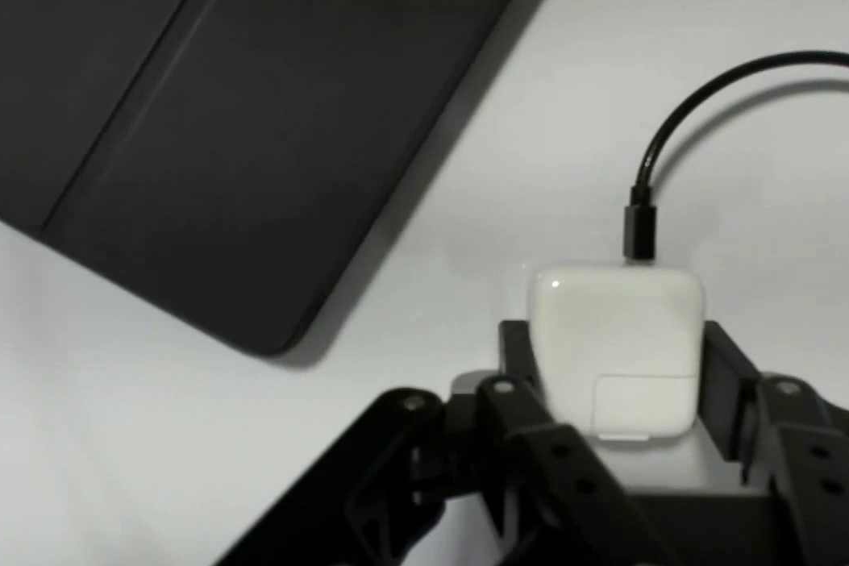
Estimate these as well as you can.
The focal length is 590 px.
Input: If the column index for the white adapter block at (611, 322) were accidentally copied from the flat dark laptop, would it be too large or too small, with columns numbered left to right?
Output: too small
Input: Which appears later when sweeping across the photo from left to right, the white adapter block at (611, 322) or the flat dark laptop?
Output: the white adapter block
